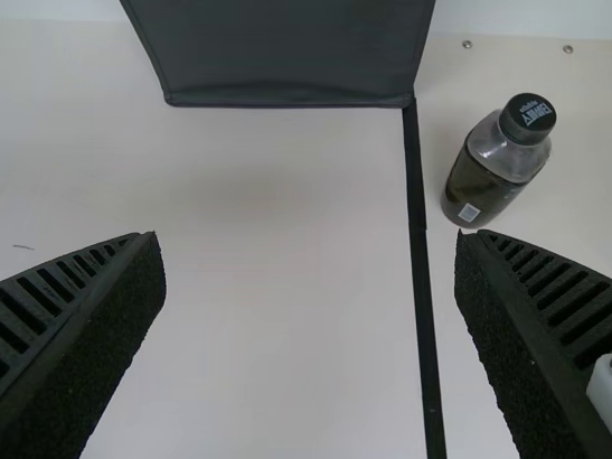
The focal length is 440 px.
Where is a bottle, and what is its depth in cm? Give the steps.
Position in the image: (486, 178)
Opposite edges: (469, 133), (526, 185)
Apparent size = sqrt((526 - 469)**2 + (185 - 133)**2) = 77 px
Real size ~ 6.5 cm
Distance from the camera = focal length * real size / apparent size = 440 * 6.5 / 77 = 37.1 cm
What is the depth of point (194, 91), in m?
0.51
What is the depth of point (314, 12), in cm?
40.4
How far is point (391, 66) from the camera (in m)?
0.48
